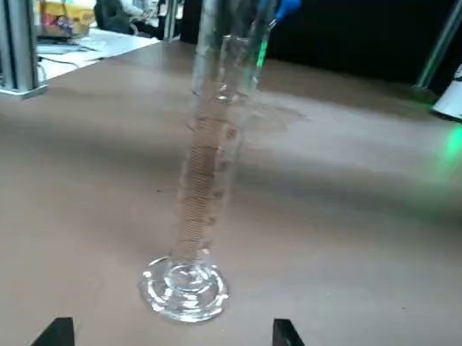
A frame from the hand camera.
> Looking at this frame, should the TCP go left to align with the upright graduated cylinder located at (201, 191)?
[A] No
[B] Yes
[A] No
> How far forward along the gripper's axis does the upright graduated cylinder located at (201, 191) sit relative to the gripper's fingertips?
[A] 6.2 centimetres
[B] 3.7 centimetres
[B] 3.7 centimetres
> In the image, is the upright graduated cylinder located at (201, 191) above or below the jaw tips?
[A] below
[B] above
[B] above
